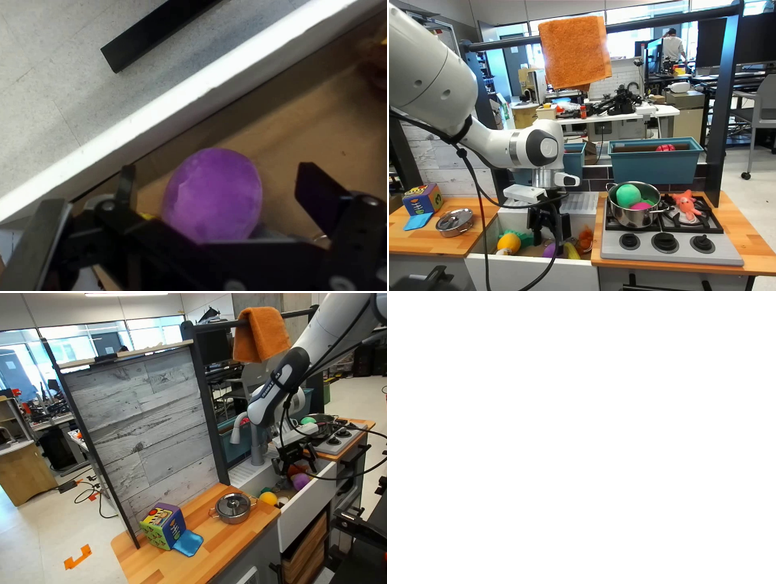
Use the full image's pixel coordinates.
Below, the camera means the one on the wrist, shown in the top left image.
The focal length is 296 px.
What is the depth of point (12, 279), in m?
0.07
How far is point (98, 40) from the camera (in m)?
0.75
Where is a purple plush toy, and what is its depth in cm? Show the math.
Pixel: (215, 193)
Edge pixels: (165, 188), (261, 204)
Size in the image = √((261 − 165)² + (204 − 188)²) = 97 px
Actual size ≈ 5.4 cm
Depth = focal length × actual size / size in the image = 296 × 5.4 / 97 = 16.5 cm
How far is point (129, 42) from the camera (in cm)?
70.6
